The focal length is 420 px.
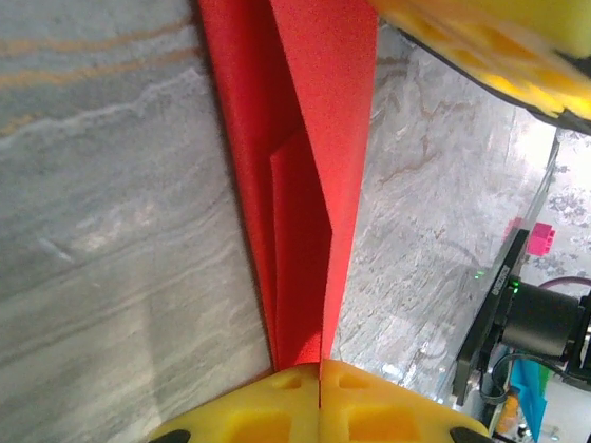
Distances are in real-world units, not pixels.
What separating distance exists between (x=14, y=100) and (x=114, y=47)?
0.012 meters

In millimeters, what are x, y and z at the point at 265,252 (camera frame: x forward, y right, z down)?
(72, -5, 5)

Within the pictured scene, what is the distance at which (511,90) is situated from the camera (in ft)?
0.273

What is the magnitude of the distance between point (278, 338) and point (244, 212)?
2.9 centimetres

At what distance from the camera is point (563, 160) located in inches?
22.53

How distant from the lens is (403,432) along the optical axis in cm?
6.9

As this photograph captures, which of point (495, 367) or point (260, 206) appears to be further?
point (495, 367)

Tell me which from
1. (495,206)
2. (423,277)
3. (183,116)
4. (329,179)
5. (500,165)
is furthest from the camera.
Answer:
(495,206)

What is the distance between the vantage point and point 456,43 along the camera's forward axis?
2.86 inches

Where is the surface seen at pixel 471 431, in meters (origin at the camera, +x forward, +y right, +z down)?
(0.060, 0.026, 0.032)

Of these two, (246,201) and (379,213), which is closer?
(246,201)

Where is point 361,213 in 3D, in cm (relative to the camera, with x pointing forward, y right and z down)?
(10.5, 1.7, -0.2)

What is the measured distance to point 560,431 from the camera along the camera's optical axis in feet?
8.972

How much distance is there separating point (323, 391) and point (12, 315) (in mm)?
51

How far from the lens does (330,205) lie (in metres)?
0.080

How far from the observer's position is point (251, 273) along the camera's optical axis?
0.244 feet

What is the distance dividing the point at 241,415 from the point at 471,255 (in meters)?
0.206

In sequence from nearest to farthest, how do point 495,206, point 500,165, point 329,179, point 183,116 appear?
point 183,116, point 329,179, point 500,165, point 495,206

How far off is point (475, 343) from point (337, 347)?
0.251 metres

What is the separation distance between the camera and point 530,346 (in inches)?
13.81

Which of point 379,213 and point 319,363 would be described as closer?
point 319,363

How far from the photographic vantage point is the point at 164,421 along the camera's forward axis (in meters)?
0.066
